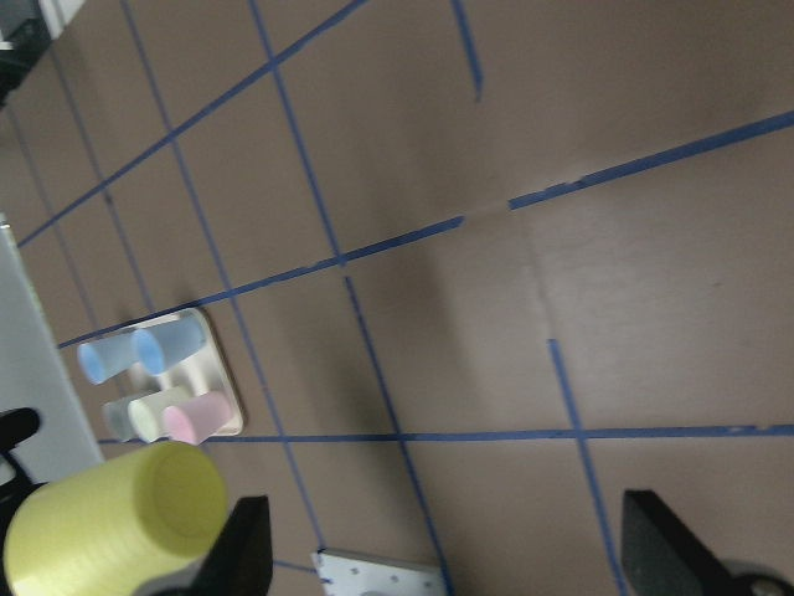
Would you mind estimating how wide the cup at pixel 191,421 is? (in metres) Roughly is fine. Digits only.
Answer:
0.07
